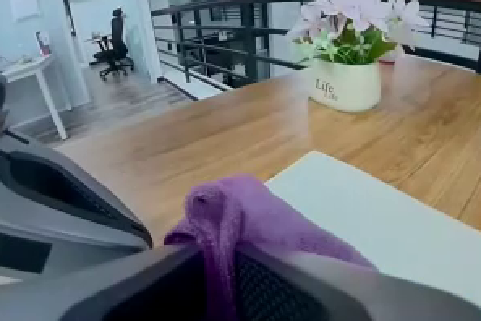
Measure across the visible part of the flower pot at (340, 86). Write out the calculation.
True size ≈ 7.4 cm
Edge pixels: (344, 65), (344, 111)
Apparent size = 111 - 65 = 46 px
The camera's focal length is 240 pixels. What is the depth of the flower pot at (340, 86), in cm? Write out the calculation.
Depth = focal length · true size / apparent size = 240 · 7.4 / 46 = 38.6 cm
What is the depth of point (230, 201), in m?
0.110
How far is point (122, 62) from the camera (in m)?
4.265
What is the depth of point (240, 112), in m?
0.431
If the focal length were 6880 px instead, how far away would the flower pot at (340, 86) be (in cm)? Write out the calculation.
Depth = focal length · true size / apparent size = 6880 · 7.4 / 46 = 1106.8 cm
